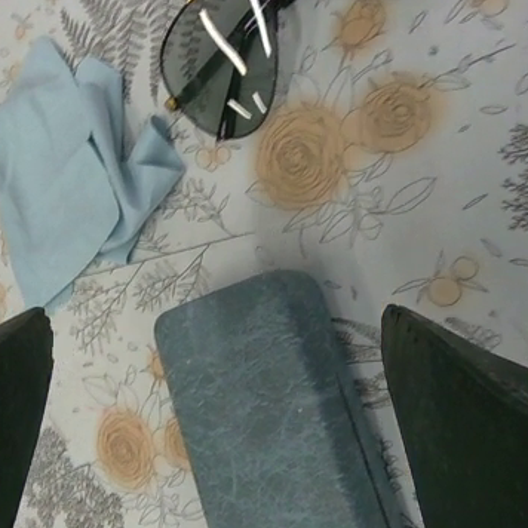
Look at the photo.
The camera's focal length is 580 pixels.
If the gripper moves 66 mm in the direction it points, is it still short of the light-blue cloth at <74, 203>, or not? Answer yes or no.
yes
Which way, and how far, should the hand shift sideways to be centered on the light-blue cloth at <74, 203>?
7.3 cm to the left
